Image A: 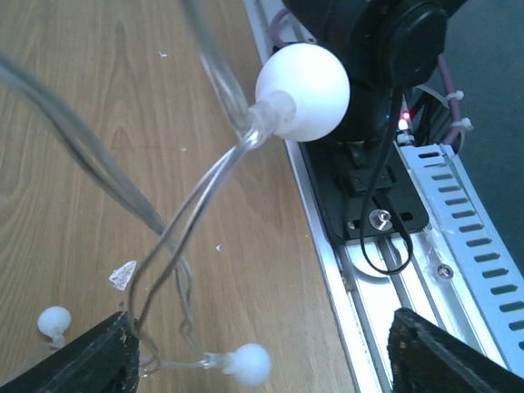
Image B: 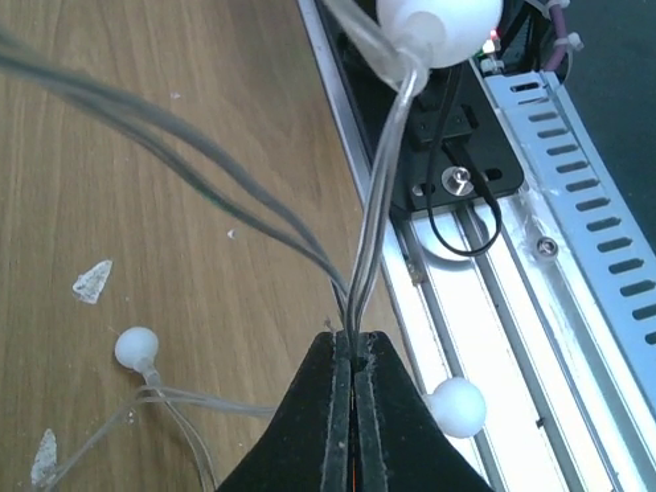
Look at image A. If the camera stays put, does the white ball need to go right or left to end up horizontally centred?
right
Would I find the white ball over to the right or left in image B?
left
